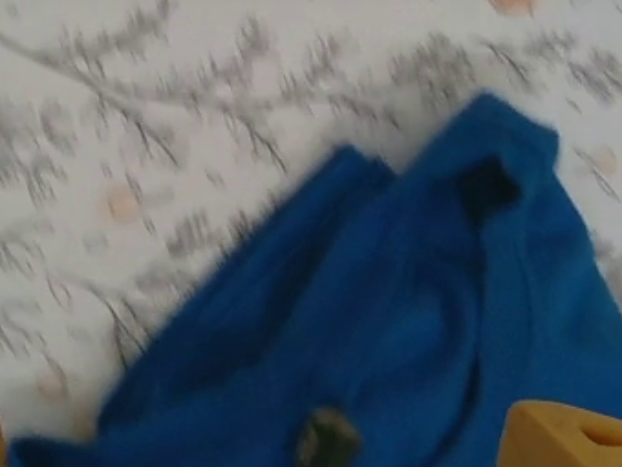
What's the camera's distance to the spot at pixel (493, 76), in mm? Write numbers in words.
two hundred forty millimetres

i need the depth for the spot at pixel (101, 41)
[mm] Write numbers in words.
two hundred four millimetres

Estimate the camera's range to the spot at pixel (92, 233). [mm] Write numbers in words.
two hundred five millimetres

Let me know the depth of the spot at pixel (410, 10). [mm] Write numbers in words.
two hundred thirty-one millimetres

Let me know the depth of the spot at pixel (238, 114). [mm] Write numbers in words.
two hundred sixteen millimetres

